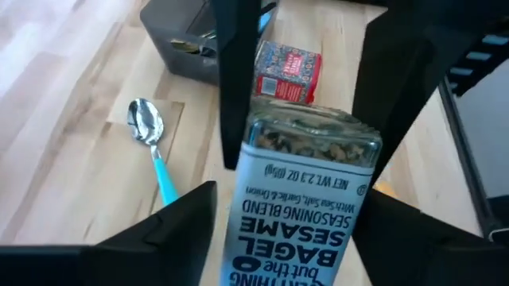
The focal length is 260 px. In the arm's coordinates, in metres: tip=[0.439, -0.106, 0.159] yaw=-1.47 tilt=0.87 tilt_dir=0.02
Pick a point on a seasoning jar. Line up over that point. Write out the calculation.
Seasoning jar: at (298, 202)
Going straight down, the gripper lands at: (280, 190)
Offset right in the image ≈ 0.000 m
Offset up in the image ≈ -0.015 m
Image right, in the arm's axes = (cos(yaw), sin(yaw)) = (cos(-1.47), sin(-1.47)) = (0.101, -0.995)
Image up, in the arm's axes = (-sin(yaw), cos(yaw)) = (0.995, 0.101)
Move = offset right · image right + offset up · image up = 0.000 · (0.101, -0.995) + (-0.015) · (0.995, 0.101) = (-0.015, -0.002) m
New position = tip + move = (0.439, -0.106) + (-0.015, -0.002) = (0.424, -0.108) m
Length of the move = √((-0.015)² + (-0.002)²) = 0.015 m
Lined up to begin with (within 0.02 m)? 0.015 < 0.02, so yes
